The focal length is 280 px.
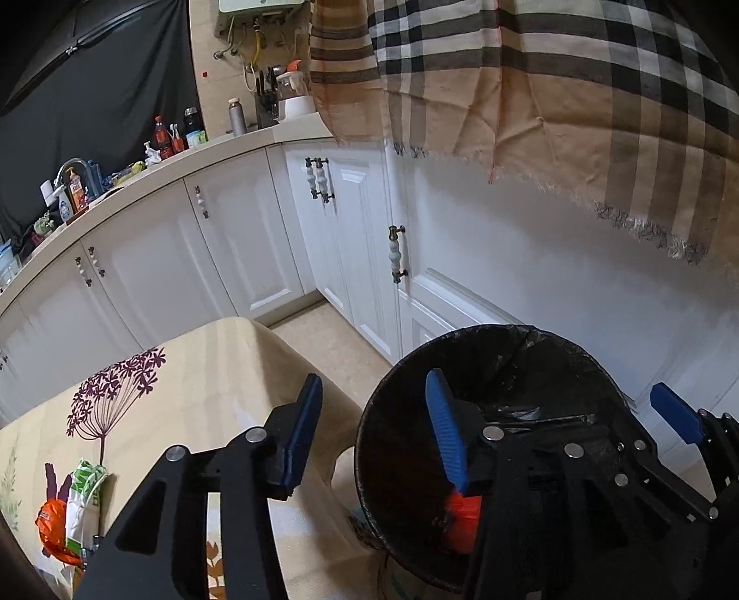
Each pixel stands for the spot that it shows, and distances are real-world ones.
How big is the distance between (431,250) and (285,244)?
2.385 feet

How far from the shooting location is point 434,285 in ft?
1.61

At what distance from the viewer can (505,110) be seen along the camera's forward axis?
0.17 m

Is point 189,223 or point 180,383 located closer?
point 180,383

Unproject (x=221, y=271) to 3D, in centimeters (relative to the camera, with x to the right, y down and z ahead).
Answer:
(-55.6, -14.1, 92.1)

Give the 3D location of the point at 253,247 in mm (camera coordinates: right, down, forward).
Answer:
(-438, -227, 955)

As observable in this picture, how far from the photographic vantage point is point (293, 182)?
0.88m

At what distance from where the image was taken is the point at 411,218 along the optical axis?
46.0 centimetres

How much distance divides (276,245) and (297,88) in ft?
2.14

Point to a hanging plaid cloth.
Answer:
(554, 93)

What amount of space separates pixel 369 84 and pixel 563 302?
382 millimetres

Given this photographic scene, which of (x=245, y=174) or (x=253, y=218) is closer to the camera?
(x=245, y=174)

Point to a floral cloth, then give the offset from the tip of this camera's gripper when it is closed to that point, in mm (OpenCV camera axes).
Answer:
[184,369], offset (-162, 16, 69)

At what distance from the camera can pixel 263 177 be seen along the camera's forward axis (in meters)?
0.84

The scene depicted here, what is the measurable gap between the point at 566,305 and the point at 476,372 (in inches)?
5.35

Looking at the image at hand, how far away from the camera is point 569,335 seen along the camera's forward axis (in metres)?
0.29

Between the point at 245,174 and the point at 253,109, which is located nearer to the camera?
the point at 245,174

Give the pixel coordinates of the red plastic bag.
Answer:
[462, 513]

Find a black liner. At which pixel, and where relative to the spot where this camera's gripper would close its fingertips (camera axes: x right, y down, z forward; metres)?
(508, 330), offset (0.150, -0.011, 0.159)

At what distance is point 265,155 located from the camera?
798 mm

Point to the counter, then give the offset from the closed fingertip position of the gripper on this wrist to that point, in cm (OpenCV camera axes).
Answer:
(202, 153), offset (-53.0, -51.8, 52.9)

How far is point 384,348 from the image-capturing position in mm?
830
